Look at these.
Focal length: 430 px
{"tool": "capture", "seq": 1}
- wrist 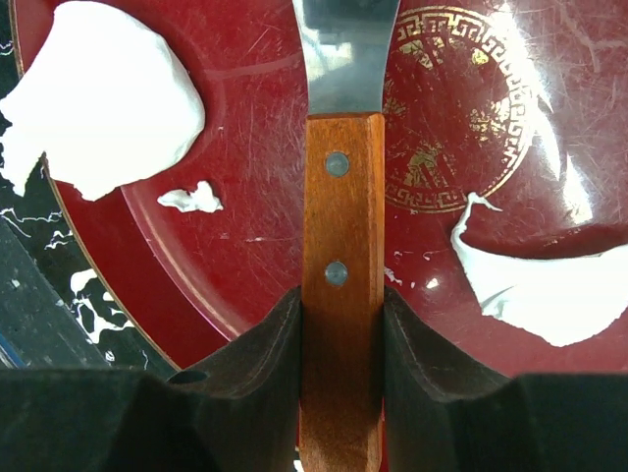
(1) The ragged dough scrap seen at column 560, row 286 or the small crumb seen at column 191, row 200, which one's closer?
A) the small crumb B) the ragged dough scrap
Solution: B
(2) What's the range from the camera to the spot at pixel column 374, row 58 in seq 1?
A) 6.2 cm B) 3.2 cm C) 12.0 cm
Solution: C
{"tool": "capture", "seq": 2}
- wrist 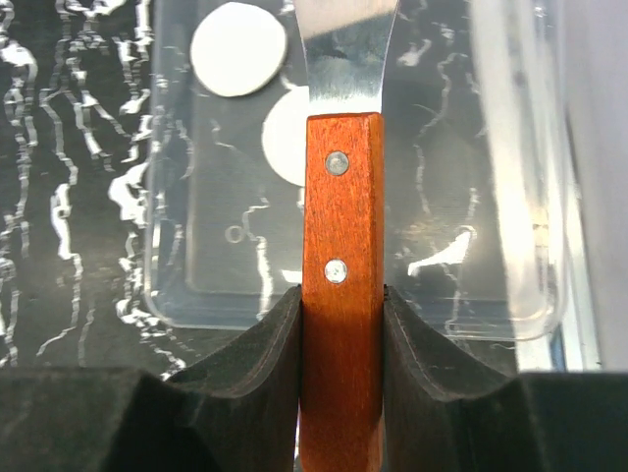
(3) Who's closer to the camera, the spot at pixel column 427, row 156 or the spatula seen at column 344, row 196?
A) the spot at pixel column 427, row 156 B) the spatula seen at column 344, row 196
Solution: B
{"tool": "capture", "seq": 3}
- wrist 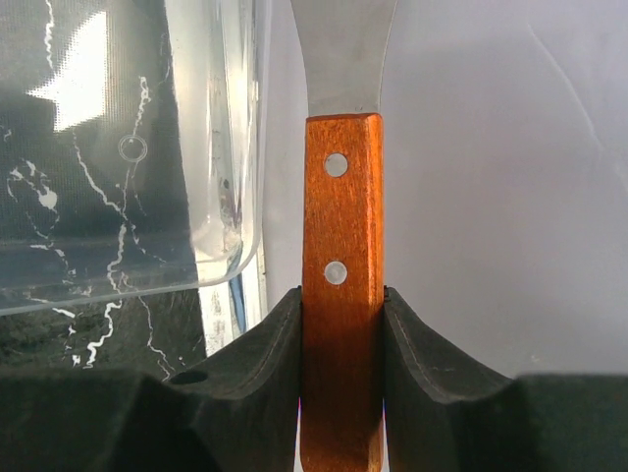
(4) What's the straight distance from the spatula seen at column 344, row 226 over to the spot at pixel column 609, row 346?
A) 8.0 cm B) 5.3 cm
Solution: A
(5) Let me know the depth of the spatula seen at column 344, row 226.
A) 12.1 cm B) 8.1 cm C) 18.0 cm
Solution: A
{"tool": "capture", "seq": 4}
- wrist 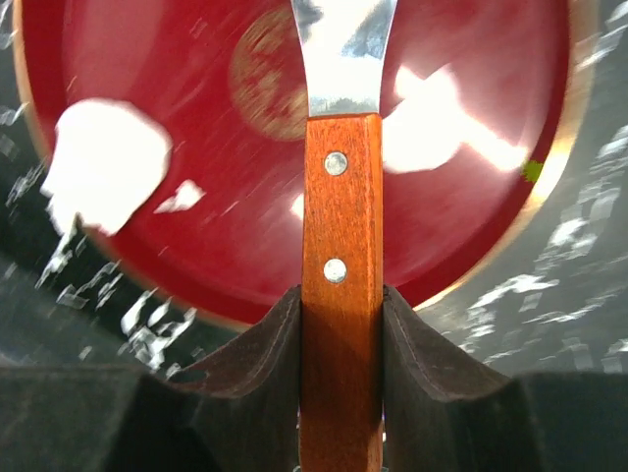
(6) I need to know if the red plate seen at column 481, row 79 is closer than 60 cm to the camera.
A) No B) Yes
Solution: B
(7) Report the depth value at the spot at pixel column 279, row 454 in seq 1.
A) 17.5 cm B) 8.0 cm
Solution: B
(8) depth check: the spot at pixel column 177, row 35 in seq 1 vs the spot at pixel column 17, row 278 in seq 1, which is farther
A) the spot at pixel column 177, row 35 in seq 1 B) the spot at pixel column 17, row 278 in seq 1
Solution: B
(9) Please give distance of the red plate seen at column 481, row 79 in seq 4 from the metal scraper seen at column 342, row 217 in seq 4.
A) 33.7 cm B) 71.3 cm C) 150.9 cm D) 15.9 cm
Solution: D
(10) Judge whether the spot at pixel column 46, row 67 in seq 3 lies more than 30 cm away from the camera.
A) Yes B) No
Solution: B
